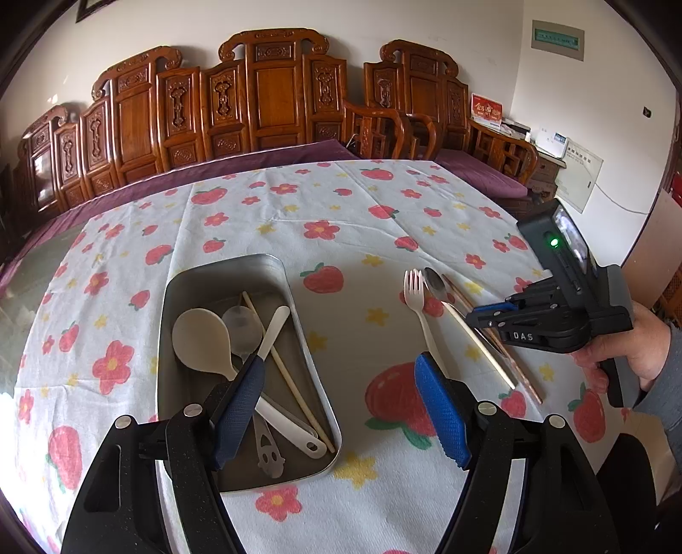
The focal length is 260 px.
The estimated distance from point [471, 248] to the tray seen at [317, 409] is 33.7 centimetres.
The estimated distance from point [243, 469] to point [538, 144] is 211.0 centimetres.
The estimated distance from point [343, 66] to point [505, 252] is 118.7 centimetres.
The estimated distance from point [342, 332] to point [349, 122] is 113.8 centimetres.
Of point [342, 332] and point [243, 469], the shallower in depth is point [243, 469].
